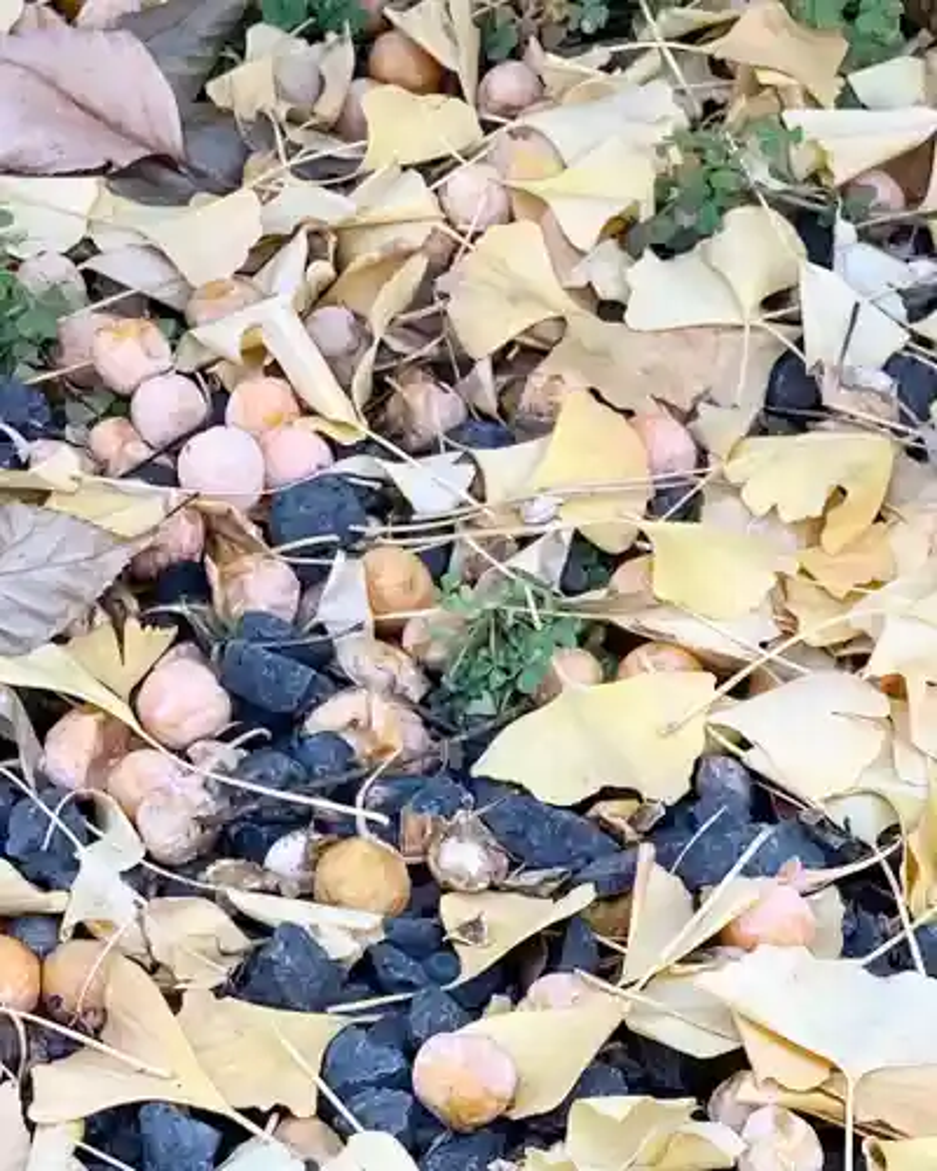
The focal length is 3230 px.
estimated depth of the shriveled fruit located at (464, 1080) (cm):
78.9
the shriveled fruit located at (464, 1080) grasp width (cm):
2.5
farther from viewpoint the green sprouting plant located at (713, 179) vs the black stone located at (546, 834):
green sprouting plant
distance from camera to the green leafy sprout located at (502, 645) (cm):
88.4
true width of the green leafy sprout located at (502, 645) (cm):
4.3
